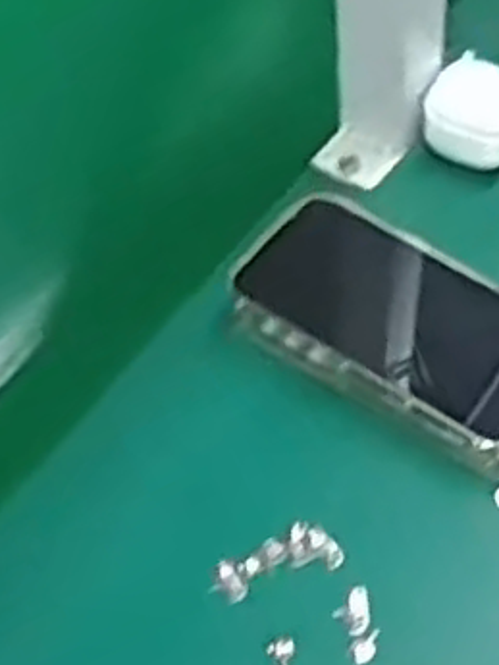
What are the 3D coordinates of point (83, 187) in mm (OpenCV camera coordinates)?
(-123, -105, 943)

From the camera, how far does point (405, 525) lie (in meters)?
0.553

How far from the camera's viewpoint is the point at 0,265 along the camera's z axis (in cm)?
90.0

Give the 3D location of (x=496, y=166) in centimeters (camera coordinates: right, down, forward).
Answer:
(13.4, -8.8, 65.6)

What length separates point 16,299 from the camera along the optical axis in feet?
2.970

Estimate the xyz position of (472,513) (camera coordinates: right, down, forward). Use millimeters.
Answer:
(105, 85, 551)

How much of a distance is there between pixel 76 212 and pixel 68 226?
1.2 cm

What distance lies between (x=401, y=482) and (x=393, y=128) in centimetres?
20.0

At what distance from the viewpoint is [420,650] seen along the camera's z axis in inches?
20.43

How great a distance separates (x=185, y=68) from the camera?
961 mm

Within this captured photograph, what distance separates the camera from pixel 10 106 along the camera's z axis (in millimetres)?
895

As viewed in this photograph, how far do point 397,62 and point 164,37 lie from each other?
0.355 m

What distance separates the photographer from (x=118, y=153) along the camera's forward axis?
953mm

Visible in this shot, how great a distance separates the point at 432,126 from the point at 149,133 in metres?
0.348

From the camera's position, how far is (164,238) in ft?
3.231

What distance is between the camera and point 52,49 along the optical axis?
0.906 meters
